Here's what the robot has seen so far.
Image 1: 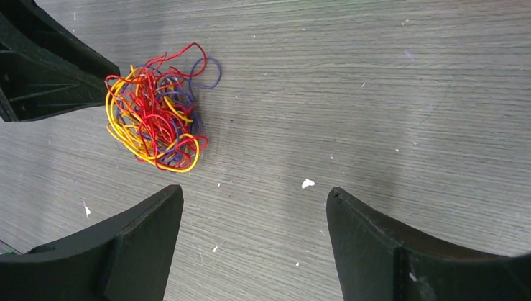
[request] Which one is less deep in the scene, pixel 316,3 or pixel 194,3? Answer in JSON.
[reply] {"estimate": "pixel 316,3"}
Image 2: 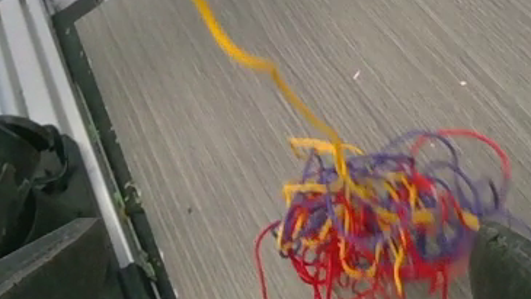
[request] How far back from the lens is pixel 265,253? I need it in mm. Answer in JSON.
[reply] {"estimate_mm": 376}
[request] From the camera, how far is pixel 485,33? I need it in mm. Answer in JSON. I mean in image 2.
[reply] {"estimate_mm": 390}
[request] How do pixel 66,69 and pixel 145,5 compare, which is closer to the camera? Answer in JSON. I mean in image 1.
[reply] {"estimate": "pixel 66,69"}
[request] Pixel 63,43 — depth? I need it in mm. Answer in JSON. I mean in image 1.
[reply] {"estimate_mm": 254}
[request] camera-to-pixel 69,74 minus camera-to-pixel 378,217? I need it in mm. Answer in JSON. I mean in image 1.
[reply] {"estimate_mm": 139}
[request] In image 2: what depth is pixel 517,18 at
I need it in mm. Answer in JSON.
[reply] {"estimate_mm": 386}
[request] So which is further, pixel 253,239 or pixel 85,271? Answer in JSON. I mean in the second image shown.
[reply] {"estimate": "pixel 253,239"}
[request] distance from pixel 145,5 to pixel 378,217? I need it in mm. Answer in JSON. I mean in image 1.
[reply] {"estimate_mm": 334}
